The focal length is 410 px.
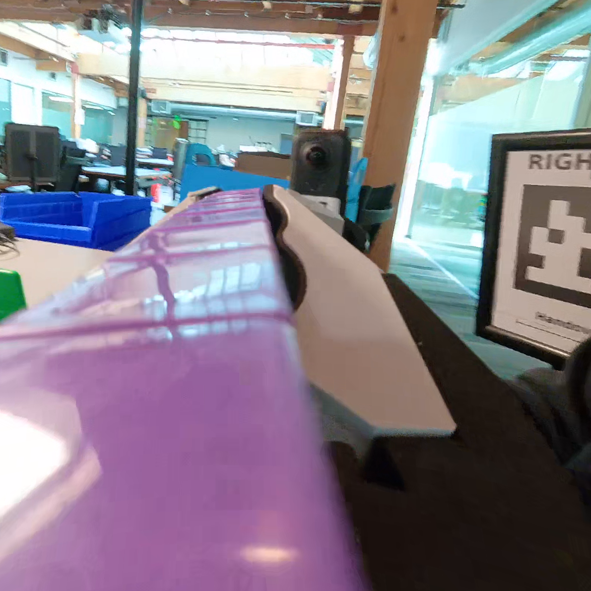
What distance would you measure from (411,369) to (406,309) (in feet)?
0.05

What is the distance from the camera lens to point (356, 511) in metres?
0.06

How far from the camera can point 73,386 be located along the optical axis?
0.07 m

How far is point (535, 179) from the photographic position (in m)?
0.59

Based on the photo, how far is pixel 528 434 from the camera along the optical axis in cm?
7.2

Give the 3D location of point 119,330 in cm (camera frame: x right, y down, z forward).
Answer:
(-3.5, 0.6, 7.7)

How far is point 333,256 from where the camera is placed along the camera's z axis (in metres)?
0.10

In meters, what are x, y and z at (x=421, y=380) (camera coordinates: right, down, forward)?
(0.020, 0.013, 0.077)

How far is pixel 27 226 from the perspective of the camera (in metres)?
0.70

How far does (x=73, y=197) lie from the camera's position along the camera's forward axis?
0.92m

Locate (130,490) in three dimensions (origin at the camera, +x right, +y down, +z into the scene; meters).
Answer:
(-0.022, 0.024, 0.053)

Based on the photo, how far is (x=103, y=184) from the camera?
395.5 cm

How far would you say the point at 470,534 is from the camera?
57 mm

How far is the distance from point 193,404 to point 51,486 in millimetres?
20
